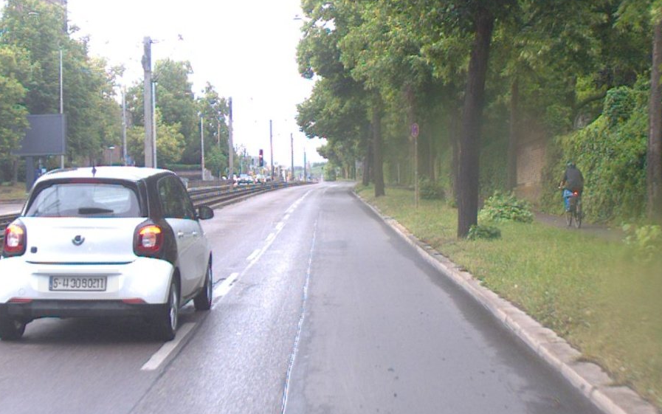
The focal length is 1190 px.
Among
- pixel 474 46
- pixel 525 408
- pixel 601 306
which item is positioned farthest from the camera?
pixel 474 46

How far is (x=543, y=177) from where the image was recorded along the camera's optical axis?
3956 cm

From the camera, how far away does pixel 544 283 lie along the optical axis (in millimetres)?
13393

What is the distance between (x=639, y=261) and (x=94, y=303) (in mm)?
8285

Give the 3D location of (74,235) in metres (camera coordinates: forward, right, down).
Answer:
(9.90, -2.12, 0.22)

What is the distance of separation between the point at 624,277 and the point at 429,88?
26.3 meters

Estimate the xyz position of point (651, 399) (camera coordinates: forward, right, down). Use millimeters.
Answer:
(7579, 2040, 1166)

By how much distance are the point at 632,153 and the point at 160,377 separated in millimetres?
19768

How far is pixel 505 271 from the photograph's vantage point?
51.5ft

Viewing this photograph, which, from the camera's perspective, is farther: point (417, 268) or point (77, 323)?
point (417, 268)

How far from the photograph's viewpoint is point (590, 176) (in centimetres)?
3340

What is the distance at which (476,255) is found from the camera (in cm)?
1842

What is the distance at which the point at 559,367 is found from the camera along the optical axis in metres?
9.41

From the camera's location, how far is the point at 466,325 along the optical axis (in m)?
11.8

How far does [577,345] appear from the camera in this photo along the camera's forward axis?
9881 millimetres

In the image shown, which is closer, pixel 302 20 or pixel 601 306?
pixel 601 306

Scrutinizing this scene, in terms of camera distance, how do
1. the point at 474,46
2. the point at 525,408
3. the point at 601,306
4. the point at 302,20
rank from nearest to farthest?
the point at 525,408
the point at 601,306
the point at 474,46
the point at 302,20

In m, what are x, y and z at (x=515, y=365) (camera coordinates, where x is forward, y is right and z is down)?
(9.58, 1.48, 1.21)

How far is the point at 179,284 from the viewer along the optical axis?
10911mm

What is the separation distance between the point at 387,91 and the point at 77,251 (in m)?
39.2

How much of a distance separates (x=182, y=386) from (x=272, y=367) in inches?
45.6

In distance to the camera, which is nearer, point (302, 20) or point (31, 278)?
point (31, 278)

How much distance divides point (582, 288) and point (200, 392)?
19.0ft
